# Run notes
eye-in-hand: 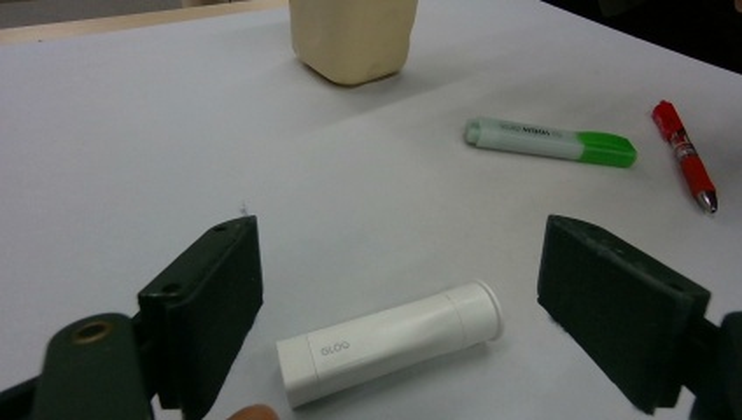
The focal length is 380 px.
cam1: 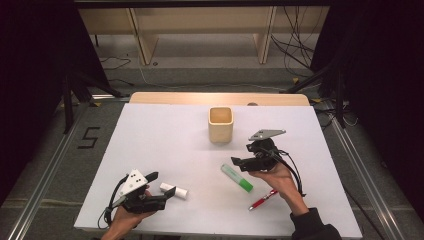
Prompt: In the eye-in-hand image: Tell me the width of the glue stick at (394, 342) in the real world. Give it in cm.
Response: 2.2 cm

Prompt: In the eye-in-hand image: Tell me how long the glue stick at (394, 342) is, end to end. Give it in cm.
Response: 8.6 cm

